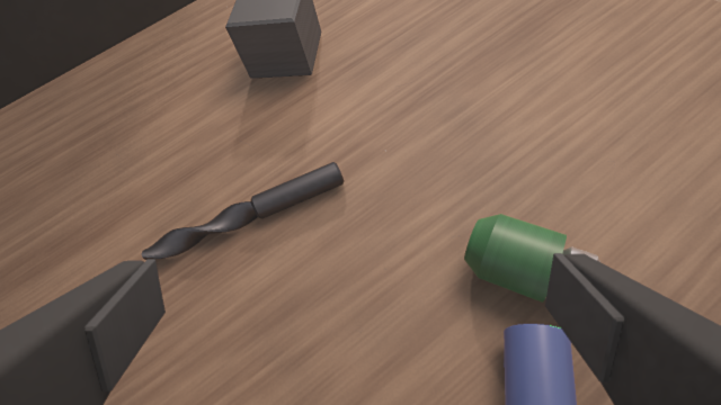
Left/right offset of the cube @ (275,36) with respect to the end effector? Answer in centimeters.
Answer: Maybe 4.1 cm to the left.
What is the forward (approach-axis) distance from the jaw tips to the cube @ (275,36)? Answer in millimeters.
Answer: 153 mm ahead.
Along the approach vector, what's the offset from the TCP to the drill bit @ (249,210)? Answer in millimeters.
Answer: Estimated 92 mm.
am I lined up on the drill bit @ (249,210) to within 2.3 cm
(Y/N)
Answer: N
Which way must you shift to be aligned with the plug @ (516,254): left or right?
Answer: That's right.
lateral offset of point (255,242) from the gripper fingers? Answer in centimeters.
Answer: Probably 4.5 cm to the left.
